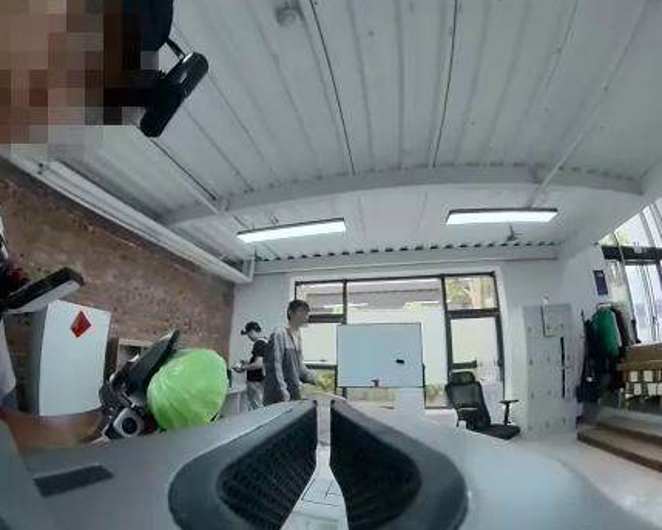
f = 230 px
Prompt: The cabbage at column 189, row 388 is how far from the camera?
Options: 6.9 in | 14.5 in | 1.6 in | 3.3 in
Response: 6.9 in

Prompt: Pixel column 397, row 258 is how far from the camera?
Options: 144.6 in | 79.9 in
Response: 144.6 in

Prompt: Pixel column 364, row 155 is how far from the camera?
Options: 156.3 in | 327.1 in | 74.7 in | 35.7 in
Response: 74.7 in

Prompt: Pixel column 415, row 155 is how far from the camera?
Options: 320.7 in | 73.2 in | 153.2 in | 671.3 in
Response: 73.2 in

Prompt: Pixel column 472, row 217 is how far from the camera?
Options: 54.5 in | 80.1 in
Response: 80.1 in

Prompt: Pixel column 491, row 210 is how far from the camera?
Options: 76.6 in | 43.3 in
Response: 76.6 in

